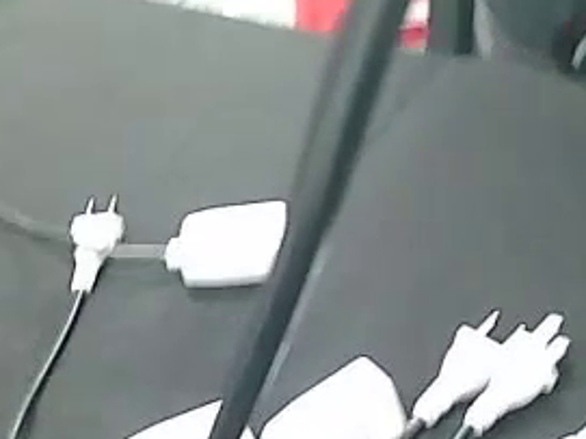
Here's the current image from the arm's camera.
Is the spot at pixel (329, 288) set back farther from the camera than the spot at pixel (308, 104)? No.
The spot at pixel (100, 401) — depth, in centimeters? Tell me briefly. Somewhere near 39.4cm.
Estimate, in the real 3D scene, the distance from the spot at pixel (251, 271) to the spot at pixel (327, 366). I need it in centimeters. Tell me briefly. Best guess: 6.0cm.
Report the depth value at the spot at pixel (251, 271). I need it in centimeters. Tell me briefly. It's 42.2cm away.
